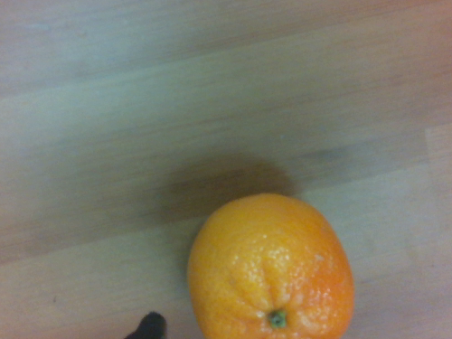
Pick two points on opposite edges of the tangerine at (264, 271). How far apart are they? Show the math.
Real size ~ 4.9 cm
Edge pixels: (188, 271), (352, 271)
Apparent size = 352 - 188 = 164 px
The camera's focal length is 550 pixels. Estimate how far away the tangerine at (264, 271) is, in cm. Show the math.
Distance = focal length * real size / apparent size = 550 * 4.9 / 164 = 16.4 cm
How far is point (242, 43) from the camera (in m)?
0.19
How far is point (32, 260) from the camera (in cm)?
19.1
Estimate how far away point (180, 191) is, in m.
0.19
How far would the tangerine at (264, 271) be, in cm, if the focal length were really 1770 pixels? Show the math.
Distance = focal length * real size / apparent size = 1770 * 4.9 / 164 = 52.9 cm
